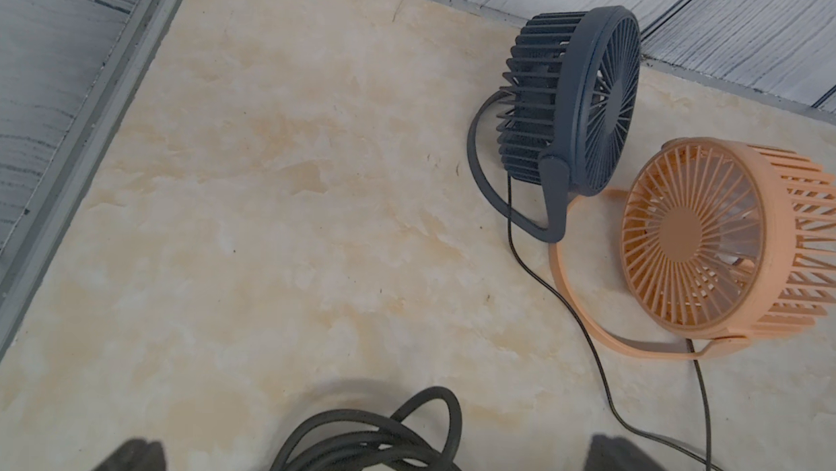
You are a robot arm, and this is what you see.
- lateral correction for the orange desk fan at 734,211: 22.6 cm to the right
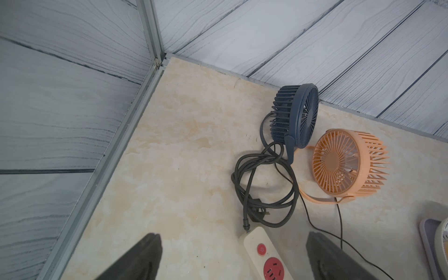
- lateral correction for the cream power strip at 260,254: 5.5 cm to the right
